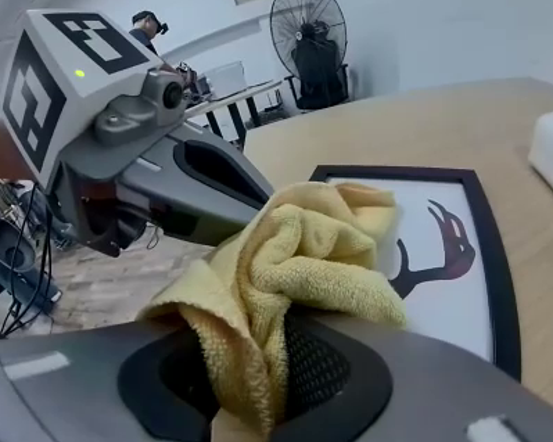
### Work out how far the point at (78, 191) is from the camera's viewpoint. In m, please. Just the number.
0.08

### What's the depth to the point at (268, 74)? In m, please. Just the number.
2.14

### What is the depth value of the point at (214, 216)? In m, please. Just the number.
0.10

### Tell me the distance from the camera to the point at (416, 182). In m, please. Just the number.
0.16

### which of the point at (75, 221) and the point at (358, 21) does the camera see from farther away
point at (358, 21)

